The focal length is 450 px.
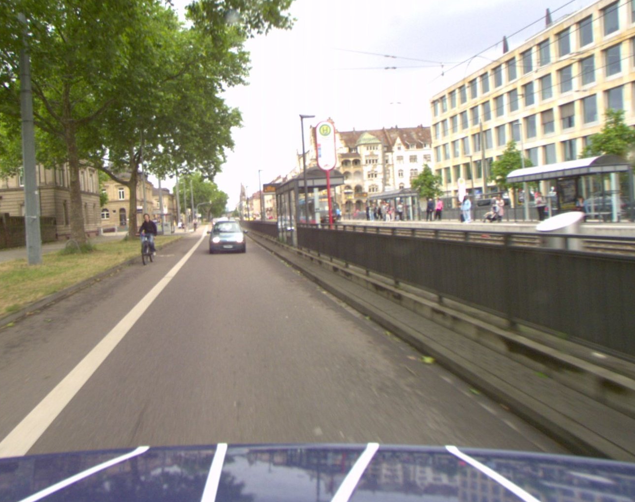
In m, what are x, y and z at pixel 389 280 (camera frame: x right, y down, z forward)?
(1.06, 0.47, 7.87)

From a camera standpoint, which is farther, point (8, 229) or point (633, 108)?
point (633, 108)

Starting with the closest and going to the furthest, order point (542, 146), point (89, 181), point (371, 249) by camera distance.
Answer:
point (371, 249) → point (89, 181) → point (542, 146)

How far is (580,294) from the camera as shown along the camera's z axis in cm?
392

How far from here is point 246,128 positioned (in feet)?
99.1

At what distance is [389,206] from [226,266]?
29.6 meters

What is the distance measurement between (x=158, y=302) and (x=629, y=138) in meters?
39.4

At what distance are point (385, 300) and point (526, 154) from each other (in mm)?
56068

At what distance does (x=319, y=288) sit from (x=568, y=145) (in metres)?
50.5

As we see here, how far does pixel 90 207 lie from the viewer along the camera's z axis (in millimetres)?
47490

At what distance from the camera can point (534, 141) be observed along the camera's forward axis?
184ft

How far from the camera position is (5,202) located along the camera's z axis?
119 ft

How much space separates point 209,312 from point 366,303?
273 cm

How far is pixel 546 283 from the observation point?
427 cm

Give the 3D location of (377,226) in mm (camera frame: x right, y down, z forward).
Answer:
(4617, -2172, 40691)

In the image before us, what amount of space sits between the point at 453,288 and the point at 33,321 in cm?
661

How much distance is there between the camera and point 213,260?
17266 mm

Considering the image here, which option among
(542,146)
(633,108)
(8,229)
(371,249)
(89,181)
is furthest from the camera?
(542,146)

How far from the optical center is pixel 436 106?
78.0m

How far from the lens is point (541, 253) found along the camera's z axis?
4.33 m

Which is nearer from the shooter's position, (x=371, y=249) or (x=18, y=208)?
(x=371, y=249)

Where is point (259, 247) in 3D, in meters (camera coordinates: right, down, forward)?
(-3.31, -0.19, 23.39)

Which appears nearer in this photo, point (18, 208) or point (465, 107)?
point (18, 208)
